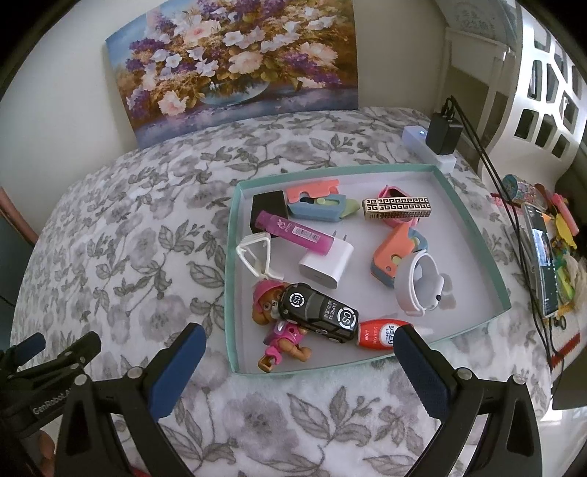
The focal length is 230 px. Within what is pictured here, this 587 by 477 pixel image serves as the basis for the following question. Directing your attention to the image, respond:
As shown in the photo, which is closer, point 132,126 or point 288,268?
point 288,268

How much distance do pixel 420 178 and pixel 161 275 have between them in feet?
1.278

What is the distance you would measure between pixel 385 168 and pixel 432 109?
17.38 inches

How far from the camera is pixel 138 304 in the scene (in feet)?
0.766

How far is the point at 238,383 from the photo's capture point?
0.182 meters

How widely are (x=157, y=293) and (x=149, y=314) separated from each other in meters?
0.029

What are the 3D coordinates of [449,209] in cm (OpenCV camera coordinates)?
(21.1, -6.8, 25.6)

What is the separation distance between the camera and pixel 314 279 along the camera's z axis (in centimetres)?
22.0

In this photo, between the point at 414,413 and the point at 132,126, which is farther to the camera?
the point at 132,126

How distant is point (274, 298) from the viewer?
189 mm

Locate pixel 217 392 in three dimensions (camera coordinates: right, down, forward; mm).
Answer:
(-77, 128, 178)

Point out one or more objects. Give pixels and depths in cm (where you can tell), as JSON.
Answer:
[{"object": "flower painting", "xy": [235, 62]}, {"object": "black toy car", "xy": [317, 312], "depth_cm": 16.9}, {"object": "teal-rimmed tray", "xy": [473, 228], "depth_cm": 21.6}, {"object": "magenta tube", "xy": [297, 233], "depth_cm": 21.1}, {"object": "red tube", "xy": [382, 334], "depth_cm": 17.5}, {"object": "phone", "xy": [543, 257]}]

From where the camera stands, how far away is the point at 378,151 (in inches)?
13.23

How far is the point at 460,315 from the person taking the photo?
189 mm

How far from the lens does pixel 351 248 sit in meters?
0.214

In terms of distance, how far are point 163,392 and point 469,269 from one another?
29.7 cm

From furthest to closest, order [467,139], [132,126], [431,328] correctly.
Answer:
[132,126]
[467,139]
[431,328]

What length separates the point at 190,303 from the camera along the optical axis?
0.230 metres
